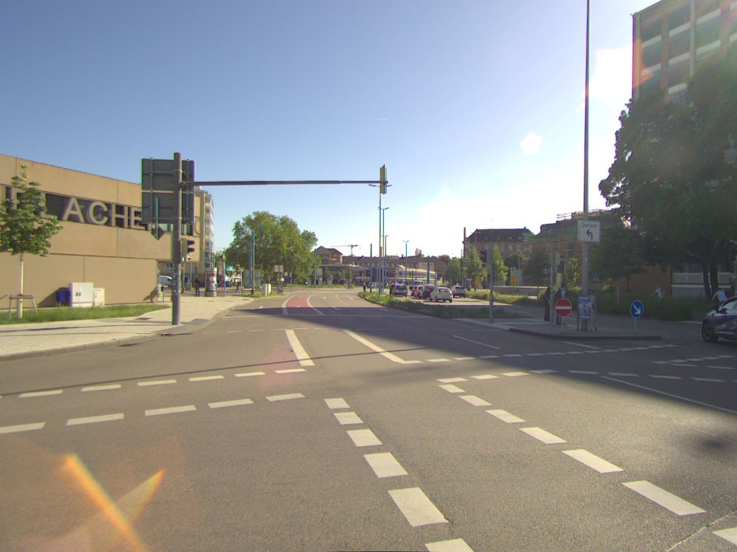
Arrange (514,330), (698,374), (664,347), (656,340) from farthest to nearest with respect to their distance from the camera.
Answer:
(514,330) > (656,340) > (664,347) > (698,374)

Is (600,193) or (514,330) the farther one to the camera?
(600,193)

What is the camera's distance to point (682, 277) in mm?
45234

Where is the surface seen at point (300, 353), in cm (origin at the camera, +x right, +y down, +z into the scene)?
(-140, 155, 937)

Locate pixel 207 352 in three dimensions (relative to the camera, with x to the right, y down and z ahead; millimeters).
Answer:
(-3268, 1505, 9350)

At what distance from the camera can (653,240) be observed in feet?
110

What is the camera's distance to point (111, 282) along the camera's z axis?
28615 mm

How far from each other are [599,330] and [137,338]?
1386cm

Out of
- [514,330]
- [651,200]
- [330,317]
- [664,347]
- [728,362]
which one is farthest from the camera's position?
[651,200]

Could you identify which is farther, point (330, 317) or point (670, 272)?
point (670, 272)

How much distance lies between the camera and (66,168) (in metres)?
26.3

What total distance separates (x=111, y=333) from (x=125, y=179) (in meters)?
20.3

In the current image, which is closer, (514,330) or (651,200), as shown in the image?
(514,330)

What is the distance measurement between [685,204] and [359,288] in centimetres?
3966

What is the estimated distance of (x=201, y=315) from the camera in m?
20.2

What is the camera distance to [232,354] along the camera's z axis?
30.2 feet

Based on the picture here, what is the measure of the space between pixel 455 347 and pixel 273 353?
4.36 m

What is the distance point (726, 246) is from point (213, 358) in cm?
3269

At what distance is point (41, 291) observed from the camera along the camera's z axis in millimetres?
25169

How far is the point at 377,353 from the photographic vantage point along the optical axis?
9.58 metres

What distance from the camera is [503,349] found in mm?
10431

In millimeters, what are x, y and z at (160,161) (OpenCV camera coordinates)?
(-7899, -4194, 17546)

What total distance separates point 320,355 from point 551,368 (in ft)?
14.5
